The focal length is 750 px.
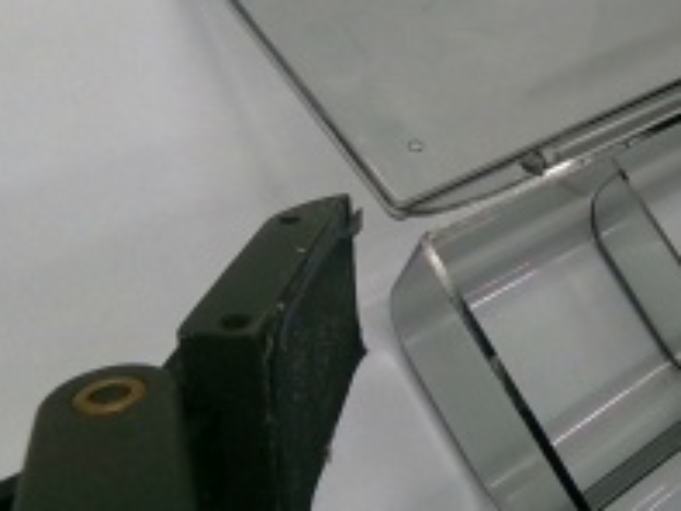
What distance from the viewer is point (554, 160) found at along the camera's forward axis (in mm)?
149

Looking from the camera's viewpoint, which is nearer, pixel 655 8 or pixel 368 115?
pixel 368 115

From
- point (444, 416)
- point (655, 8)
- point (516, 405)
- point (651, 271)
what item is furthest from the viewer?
point (655, 8)

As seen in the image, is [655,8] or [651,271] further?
[655,8]

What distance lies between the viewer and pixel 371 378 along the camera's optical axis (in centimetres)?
17.0

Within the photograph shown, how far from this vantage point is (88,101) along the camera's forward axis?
0.186 meters

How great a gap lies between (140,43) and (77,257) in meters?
0.056

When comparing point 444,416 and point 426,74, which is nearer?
point 444,416

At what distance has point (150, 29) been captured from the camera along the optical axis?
19.5cm

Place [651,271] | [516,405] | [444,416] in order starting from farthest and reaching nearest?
[651,271] → [444,416] → [516,405]

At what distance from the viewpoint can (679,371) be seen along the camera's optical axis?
0.178 metres

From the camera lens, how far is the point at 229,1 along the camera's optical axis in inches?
7.13

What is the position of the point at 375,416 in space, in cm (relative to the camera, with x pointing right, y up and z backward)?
(0.8, -3.5, -16.8)

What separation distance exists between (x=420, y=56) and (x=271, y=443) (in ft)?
0.488

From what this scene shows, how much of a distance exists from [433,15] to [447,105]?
0.029m

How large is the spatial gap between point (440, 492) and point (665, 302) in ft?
0.253

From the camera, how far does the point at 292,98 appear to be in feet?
0.633

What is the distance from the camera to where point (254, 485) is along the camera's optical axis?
0.076 metres

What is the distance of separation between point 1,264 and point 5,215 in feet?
0.036

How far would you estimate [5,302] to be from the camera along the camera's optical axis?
0.169m

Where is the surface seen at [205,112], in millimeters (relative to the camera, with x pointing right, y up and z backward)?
(-31, 34, -189)

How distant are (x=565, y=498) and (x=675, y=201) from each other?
10.8 cm

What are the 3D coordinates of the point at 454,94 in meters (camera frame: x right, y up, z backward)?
(0.031, 0.043, -0.200)
